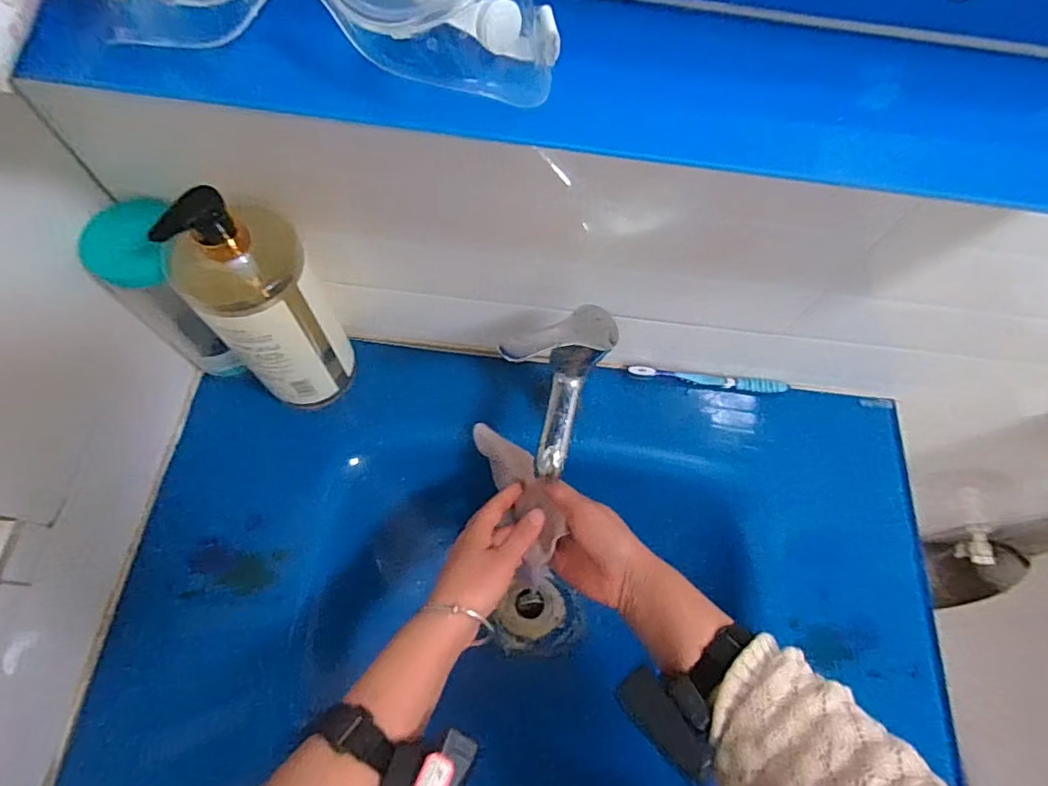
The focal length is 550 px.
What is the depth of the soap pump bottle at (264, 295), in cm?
48.8
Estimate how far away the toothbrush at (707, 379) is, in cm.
62.8
